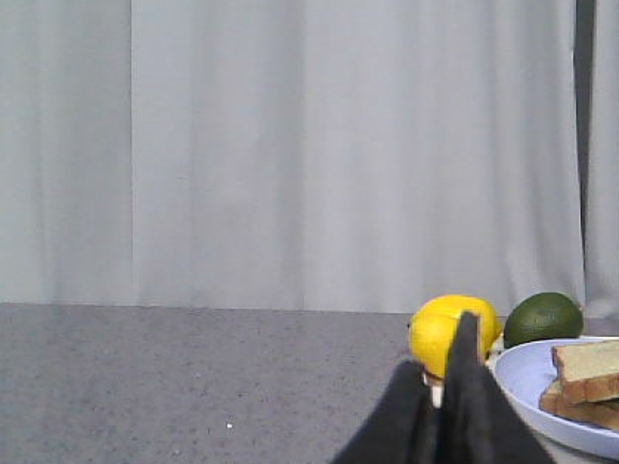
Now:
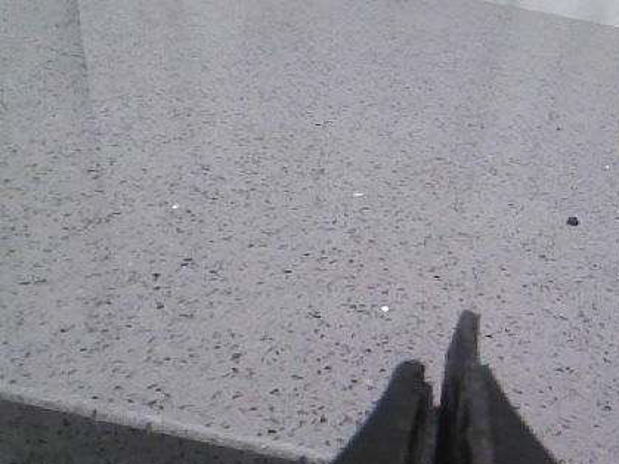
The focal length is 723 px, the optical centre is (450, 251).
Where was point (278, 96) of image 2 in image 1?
out of view
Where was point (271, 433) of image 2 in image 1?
out of view
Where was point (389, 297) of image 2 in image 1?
out of view
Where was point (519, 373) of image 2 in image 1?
out of view
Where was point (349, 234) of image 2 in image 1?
out of view
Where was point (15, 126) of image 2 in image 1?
out of view
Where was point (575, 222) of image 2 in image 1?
out of view
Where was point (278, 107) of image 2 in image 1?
out of view
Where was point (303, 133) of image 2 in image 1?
out of view
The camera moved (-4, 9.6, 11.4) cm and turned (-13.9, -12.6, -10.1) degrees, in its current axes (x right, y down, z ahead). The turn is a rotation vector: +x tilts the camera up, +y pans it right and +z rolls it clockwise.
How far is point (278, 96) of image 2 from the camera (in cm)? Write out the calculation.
In image 1: out of view, so can't triangulate
Depth by eye: about 40.8 cm
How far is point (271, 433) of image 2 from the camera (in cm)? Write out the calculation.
In image 1: out of view, so can't triangulate
Depth by eye: about 19.0 cm
